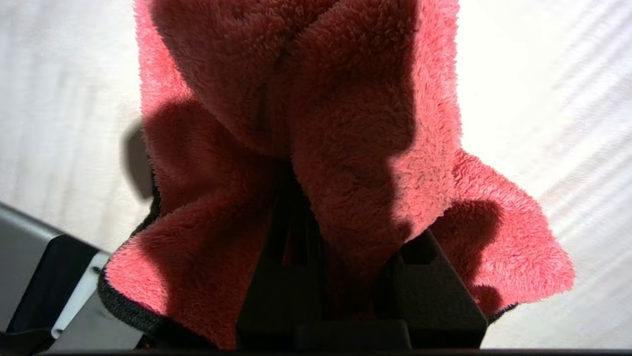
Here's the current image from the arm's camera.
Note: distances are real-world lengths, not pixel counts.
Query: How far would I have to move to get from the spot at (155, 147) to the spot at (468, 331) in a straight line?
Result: I'd say 4.4in.
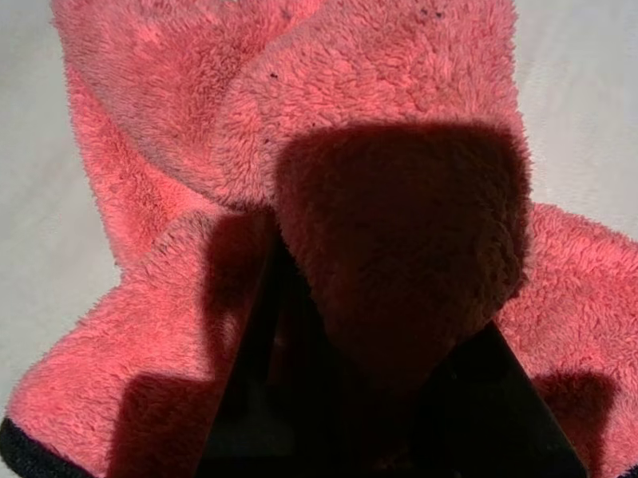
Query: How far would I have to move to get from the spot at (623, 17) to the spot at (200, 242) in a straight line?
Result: I'd say 5.0in.
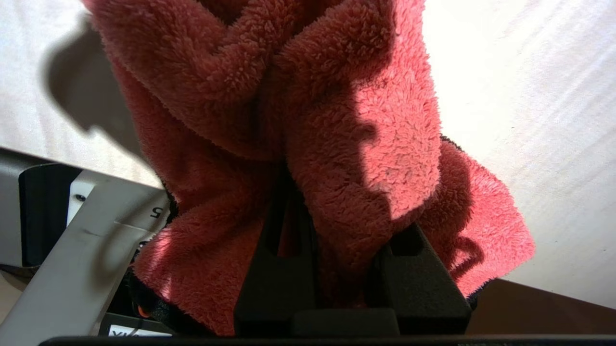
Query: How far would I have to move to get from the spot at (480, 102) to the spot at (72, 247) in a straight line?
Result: I'd say 10.7in.
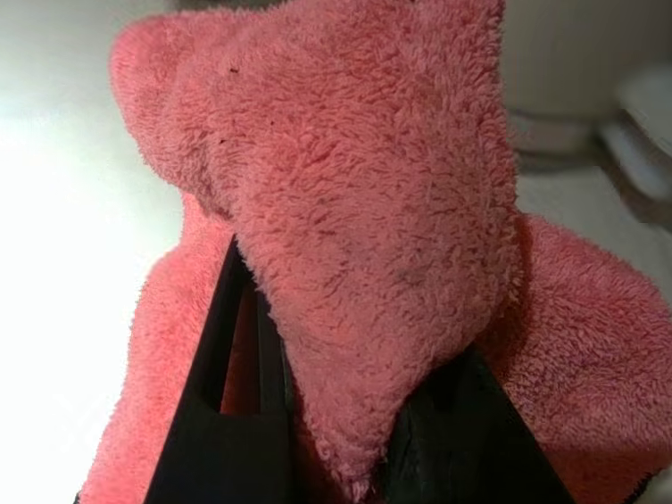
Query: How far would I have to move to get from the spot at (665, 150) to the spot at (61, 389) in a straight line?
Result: I'd say 11.7in.
